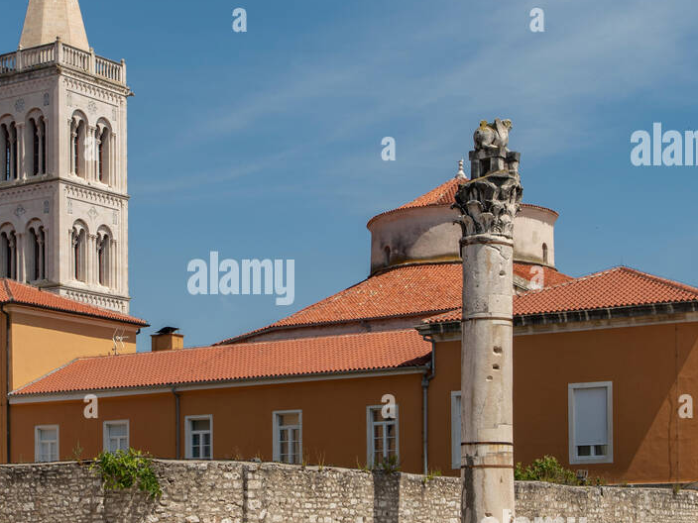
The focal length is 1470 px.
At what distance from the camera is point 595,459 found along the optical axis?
32.5 metres

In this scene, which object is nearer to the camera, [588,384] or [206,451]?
[588,384]

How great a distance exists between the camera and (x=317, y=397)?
37.2 m

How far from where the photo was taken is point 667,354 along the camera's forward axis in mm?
32000

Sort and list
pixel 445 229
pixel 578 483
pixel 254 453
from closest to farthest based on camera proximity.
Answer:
1. pixel 578 483
2. pixel 254 453
3. pixel 445 229

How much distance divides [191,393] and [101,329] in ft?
29.2

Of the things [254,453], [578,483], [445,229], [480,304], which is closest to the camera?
[480,304]

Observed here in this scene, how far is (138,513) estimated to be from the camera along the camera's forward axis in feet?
73.5

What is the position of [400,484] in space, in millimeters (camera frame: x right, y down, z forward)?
(864, 3778, 24788)

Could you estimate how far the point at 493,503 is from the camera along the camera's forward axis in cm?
2238

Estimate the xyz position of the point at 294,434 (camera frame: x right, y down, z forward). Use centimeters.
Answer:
(-138, 444, 3753)

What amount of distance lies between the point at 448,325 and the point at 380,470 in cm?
1055

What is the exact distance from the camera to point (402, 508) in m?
24.8

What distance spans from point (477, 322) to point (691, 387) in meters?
10.2

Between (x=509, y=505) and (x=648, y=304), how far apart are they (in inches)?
416

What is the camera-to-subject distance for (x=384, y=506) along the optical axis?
24456 millimetres

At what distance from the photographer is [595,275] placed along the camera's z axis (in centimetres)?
3520

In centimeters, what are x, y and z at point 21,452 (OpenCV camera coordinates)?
(-970, 565, 4276)

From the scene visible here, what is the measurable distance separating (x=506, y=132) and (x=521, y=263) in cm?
2187

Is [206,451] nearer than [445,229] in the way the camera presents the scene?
Yes

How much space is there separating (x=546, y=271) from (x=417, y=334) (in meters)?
8.78

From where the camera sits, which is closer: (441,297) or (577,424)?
(577,424)

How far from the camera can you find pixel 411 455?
35163 mm
